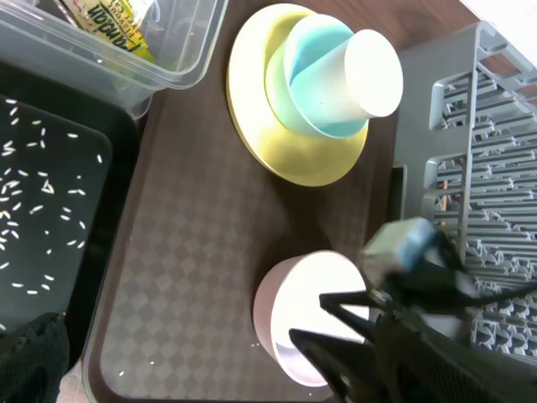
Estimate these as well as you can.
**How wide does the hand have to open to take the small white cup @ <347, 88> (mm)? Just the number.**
67

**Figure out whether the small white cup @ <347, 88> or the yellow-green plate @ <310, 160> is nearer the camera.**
small white cup

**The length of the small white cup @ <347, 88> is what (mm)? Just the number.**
95

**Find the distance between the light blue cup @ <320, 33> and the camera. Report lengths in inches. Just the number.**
14.0

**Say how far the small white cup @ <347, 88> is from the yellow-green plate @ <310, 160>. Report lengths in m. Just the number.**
0.099

